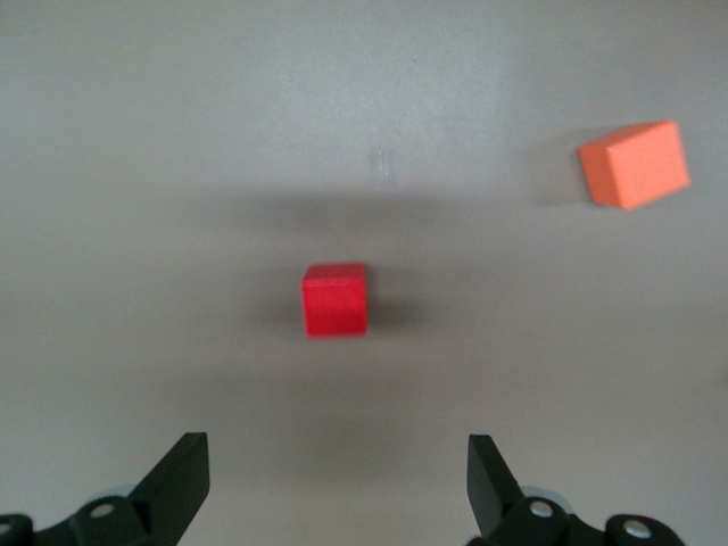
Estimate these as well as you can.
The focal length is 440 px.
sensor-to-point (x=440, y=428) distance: 43 centimetres
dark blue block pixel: not visible
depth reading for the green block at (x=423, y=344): green block not found
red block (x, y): (x=337, y=304)
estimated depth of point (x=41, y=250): 38 centimetres
